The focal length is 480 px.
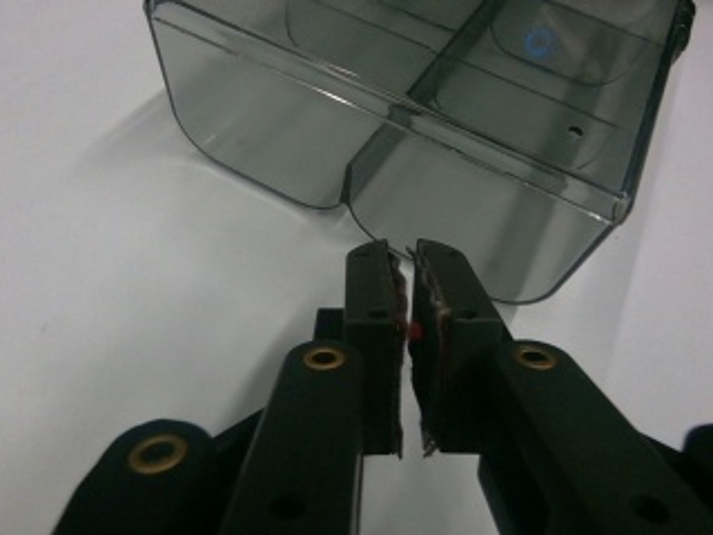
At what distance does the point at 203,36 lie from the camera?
0.375 feet

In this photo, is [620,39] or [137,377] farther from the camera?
[620,39]

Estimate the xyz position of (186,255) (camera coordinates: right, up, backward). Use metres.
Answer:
(-0.047, 0.003, -0.133)

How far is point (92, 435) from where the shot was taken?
0.342 feet

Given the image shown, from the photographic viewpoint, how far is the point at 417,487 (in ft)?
0.349

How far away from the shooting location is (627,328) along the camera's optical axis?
136 millimetres

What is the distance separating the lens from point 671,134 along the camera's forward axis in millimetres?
190

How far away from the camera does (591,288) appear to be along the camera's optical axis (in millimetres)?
142

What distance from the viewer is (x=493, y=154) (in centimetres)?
10.0

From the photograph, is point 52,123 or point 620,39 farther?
point 620,39

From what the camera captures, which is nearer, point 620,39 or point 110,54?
point 110,54

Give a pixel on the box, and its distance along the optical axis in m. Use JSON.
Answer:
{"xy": [420, 110], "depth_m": 0.101}

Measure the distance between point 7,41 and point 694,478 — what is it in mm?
233

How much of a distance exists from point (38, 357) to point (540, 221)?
12.0 cm

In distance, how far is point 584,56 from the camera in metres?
0.206

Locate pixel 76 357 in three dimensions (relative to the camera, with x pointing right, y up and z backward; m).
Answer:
(-0.066, -0.021, -0.114)

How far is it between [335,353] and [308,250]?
0.229 ft

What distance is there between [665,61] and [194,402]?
154mm
